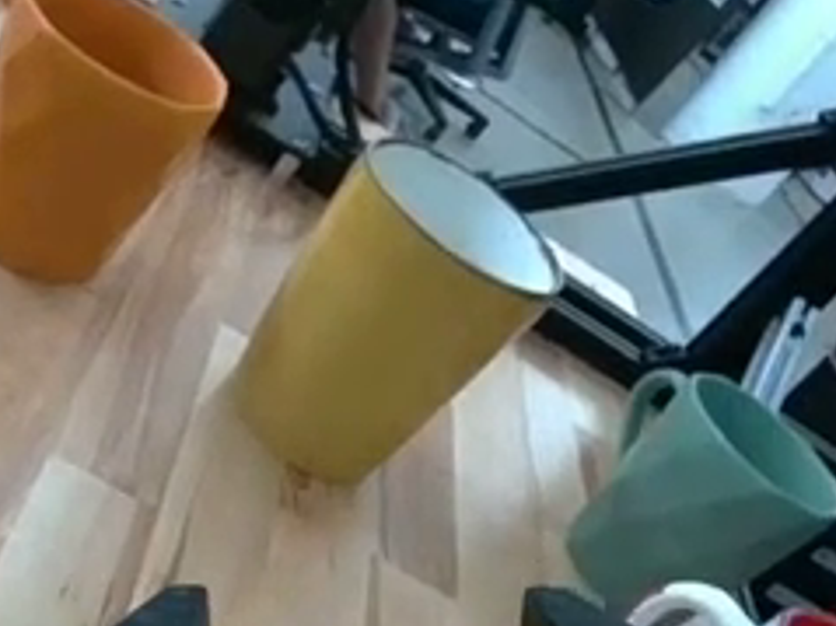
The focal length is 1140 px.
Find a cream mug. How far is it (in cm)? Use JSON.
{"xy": [383, 313], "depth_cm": 42.5}
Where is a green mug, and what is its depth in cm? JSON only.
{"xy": [708, 491], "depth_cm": 49.4}
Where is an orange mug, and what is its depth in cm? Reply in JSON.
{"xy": [78, 124], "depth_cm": 41.8}
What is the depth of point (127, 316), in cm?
48.8
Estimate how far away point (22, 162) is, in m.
0.433
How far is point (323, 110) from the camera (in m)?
0.711
